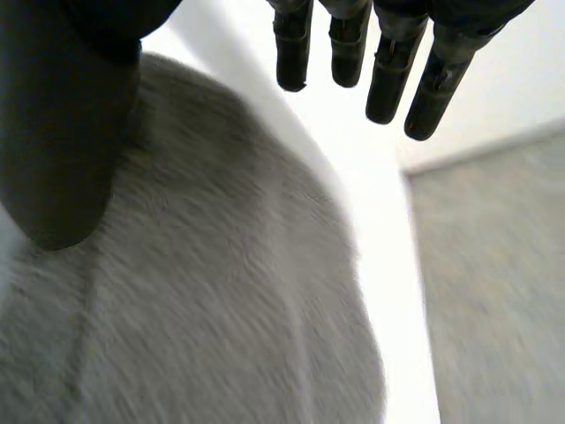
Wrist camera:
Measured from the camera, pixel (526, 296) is 598 millimeters away.
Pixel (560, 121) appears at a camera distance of 706 millimeters.
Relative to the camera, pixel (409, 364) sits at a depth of 501 millimeters.
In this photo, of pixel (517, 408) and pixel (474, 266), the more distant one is pixel (474, 266).
